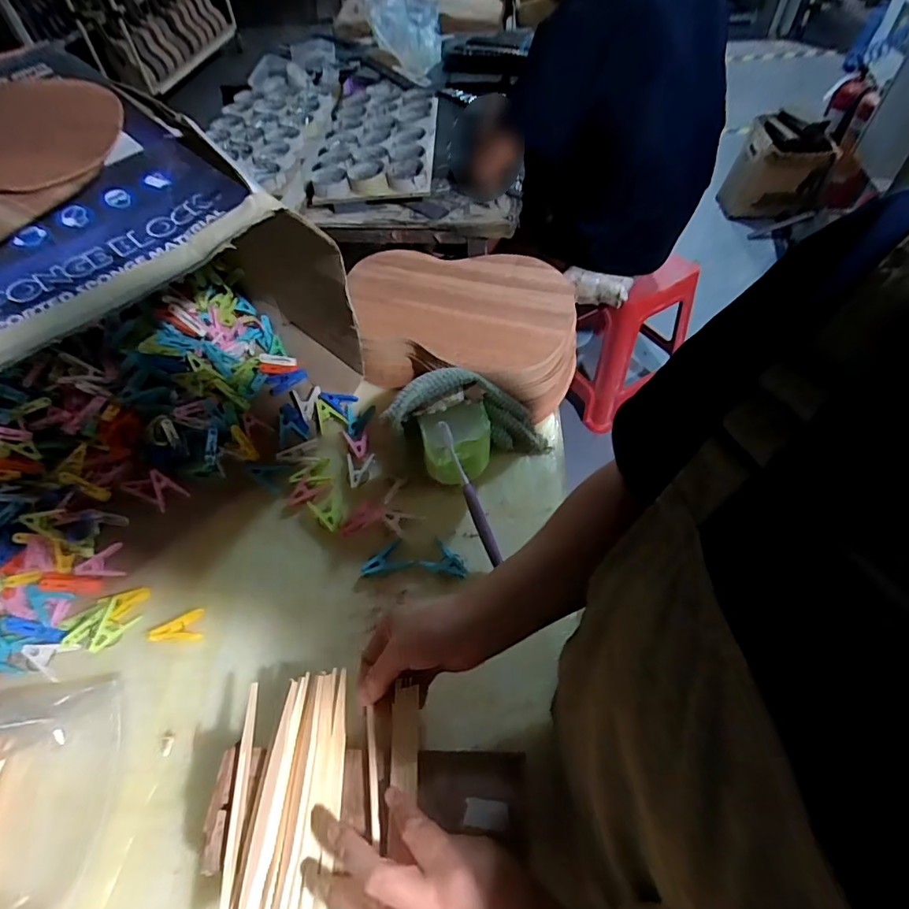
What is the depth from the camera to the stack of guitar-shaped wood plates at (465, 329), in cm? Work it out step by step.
Edges: (359, 336), (576, 336)
Physical span across the view ≈ 30.7 cm
Span in the image = 576 - 359 = 217 px
Focal length ≈ 520 px
Distance = focal length × physical span / span in the image = 520 × 30.7 / 217 = 73.6 cm
